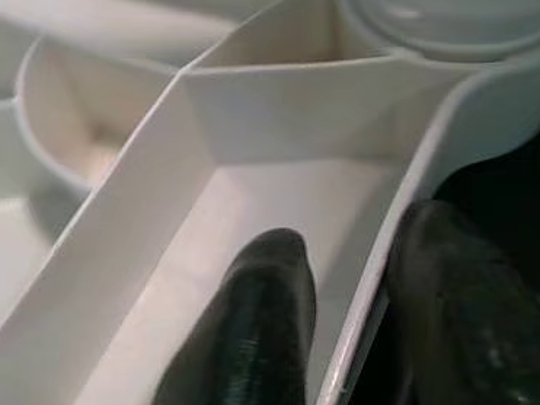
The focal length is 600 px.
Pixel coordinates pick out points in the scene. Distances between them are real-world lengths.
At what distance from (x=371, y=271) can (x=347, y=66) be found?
58mm

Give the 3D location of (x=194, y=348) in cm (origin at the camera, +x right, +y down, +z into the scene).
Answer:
(-0.9, 1.7, 7.0)

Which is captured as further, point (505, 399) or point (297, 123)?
point (297, 123)

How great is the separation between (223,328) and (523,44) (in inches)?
3.77

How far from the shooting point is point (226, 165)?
0.547 feet

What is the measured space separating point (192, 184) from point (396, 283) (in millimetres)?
87

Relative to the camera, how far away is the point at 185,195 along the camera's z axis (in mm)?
162

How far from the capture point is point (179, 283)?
152mm

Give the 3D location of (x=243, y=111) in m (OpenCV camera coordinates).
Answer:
(-0.007, -0.025, 0.161)

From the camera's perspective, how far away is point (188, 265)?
0.15 metres

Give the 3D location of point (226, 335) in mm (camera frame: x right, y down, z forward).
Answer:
(-5, 15, 69)

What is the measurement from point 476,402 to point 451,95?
0.08 meters

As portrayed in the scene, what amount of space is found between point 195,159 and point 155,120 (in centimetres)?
1.5

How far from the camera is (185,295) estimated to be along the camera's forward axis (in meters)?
0.15

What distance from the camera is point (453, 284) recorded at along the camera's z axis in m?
0.07

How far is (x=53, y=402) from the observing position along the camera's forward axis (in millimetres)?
138

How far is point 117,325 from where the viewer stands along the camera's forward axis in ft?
0.49

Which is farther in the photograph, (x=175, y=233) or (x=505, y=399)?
(x=175, y=233)

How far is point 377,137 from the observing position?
0.15 meters

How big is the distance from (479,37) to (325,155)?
0.160ft

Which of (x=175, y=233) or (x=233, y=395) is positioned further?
(x=175, y=233)
